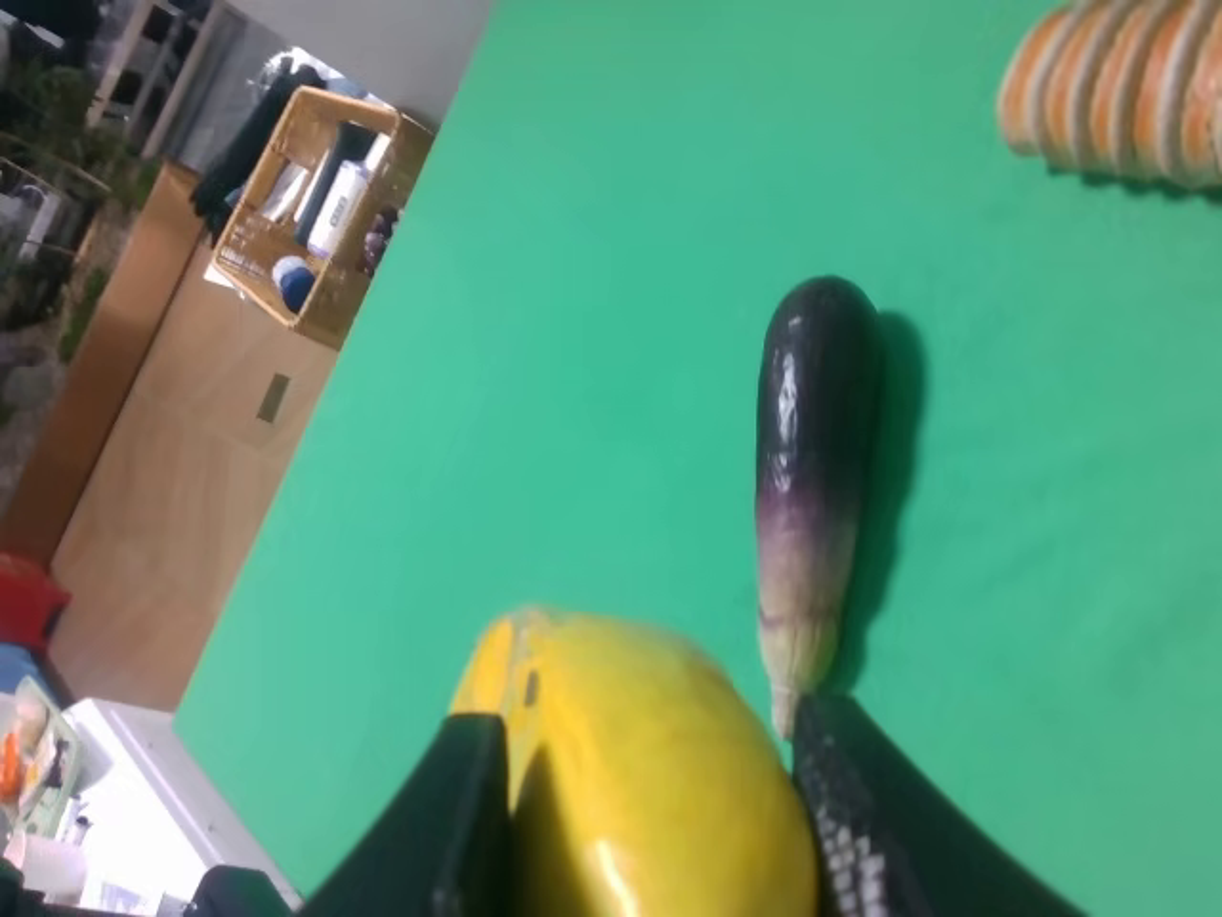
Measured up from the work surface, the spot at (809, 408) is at 37 millimeters.
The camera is 331 millimeters above the work surface.
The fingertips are 243 millimeters off the work surface.
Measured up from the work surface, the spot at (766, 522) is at 30 millimeters.
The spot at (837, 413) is 29 millimeters above the work surface.
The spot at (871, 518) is 0 millimeters above the work surface.
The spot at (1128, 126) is 30 millimeters above the work surface.
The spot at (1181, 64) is 40 millimeters above the work surface.
